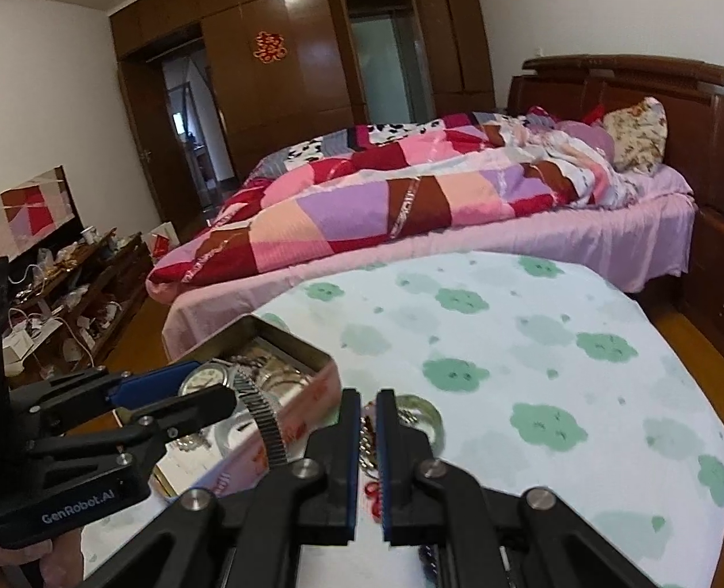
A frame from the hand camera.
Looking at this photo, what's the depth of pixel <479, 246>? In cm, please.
90.7 cm or so.
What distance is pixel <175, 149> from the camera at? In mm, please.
Pixel <175, 149> sits about 3386 mm away.
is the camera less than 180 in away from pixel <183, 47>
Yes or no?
yes
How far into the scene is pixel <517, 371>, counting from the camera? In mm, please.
The camera is 308 mm from pixel <517, 371>.
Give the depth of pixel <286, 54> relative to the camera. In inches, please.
Maybe 102.2 in.
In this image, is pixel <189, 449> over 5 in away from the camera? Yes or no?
yes
